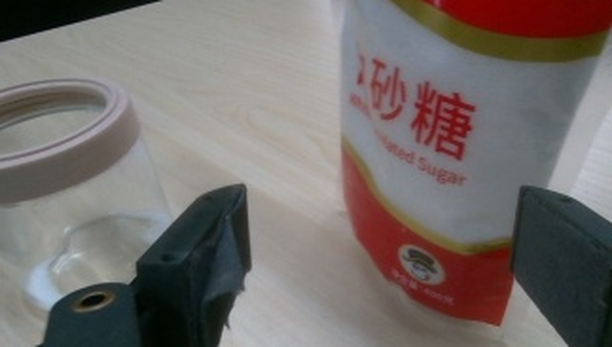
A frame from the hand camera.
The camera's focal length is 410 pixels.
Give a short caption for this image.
Gripper near a sugar bag and open jar
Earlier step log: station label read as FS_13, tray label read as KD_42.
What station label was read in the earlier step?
FS_13
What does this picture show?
A dark two-fingered gripper is in front of a red and white bag of sugar, with a clear jar with a pinkish rim to the left on a light wood-grain table.
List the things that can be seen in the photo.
sugar bag, clear jar, gripper fingers, table
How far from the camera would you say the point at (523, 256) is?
92mm
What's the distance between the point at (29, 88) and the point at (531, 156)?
222mm
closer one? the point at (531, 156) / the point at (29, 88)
the point at (531, 156)
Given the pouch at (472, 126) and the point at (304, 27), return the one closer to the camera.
the pouch at (472, 126)
